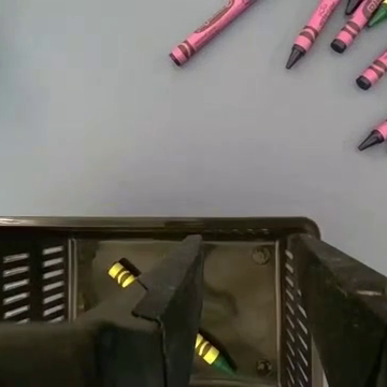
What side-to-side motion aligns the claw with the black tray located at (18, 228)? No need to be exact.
11 cm to the left

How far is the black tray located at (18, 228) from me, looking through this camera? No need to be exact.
Approx. 17 cm

